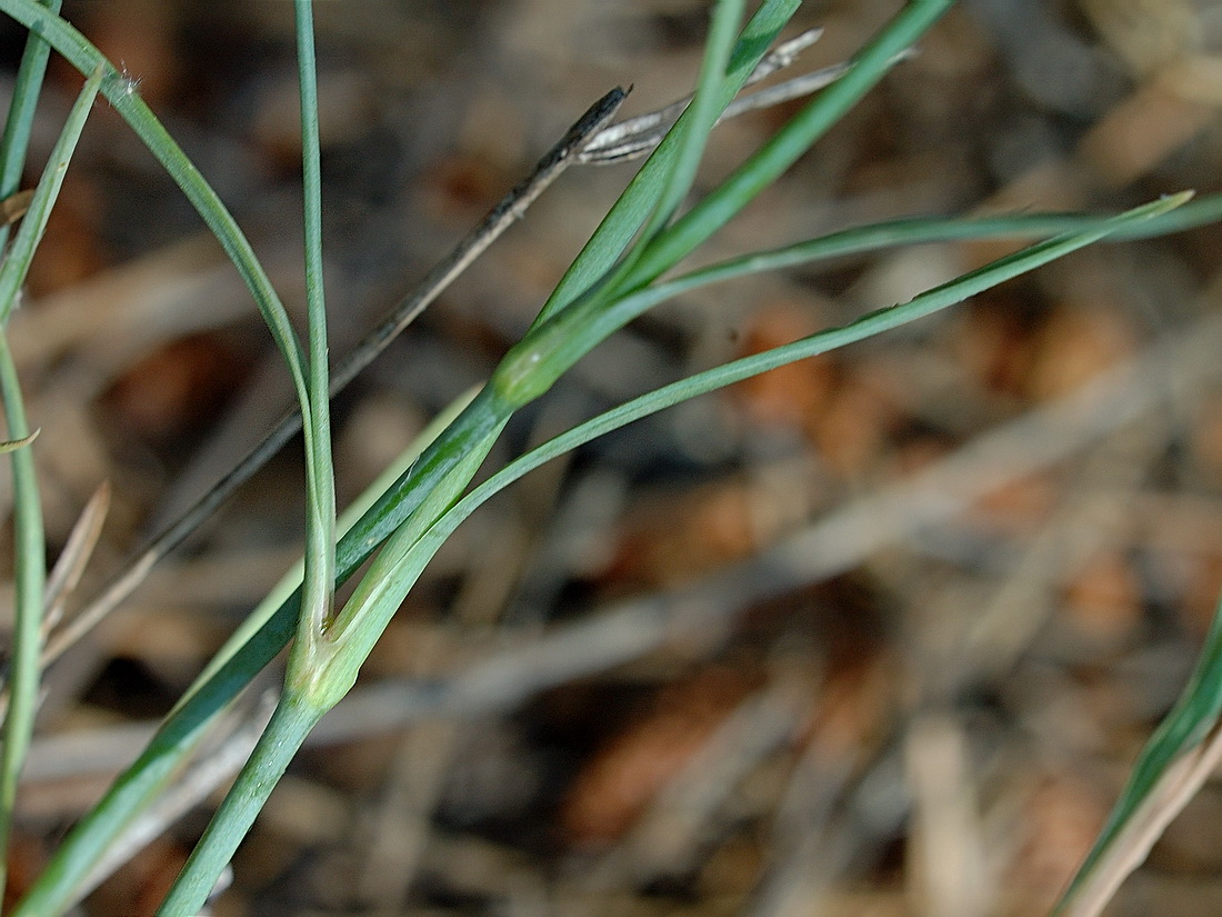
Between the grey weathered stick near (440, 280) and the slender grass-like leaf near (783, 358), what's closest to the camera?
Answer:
the slender grass-like leaf
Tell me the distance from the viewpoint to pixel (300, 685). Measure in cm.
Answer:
10.8 cm
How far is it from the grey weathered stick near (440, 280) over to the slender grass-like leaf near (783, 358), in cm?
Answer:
3.6 cm
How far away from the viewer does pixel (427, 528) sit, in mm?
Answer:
109 mm
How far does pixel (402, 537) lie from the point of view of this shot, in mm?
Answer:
108 mm
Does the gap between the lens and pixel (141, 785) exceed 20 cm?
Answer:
nope
